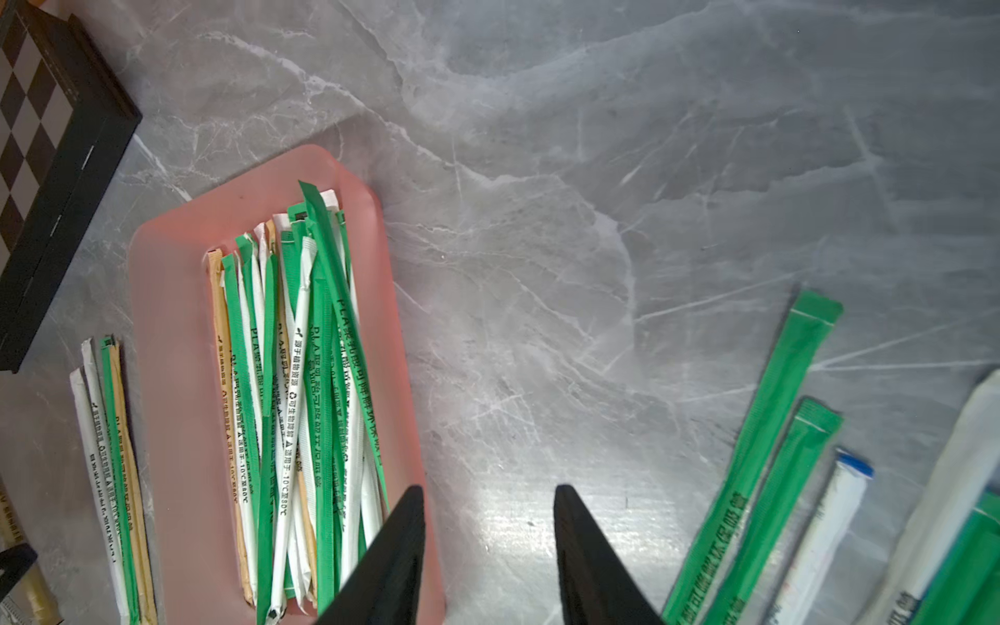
The green straw seen at (814, 313) is to the right of the end effector, true? (yes/no) -> yes
What's the approach-axis offset to the green straw seen at (814, 313) from the fingertips? (Unit: centimeters) -> roughly 6.3 cm
